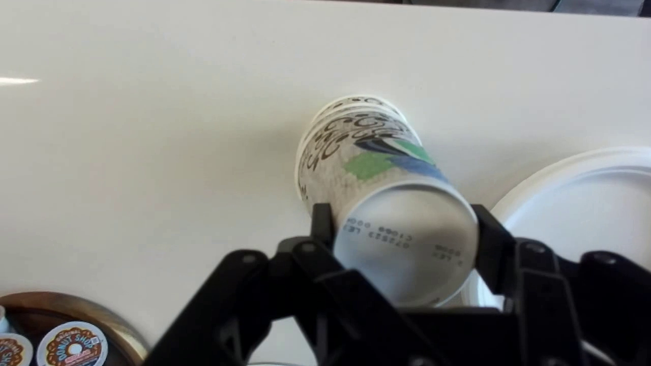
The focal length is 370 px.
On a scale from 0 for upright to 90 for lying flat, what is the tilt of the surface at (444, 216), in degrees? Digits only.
85
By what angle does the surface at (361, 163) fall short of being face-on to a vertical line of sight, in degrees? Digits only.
81
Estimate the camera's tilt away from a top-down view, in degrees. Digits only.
19
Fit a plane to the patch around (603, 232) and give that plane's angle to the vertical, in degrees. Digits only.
88
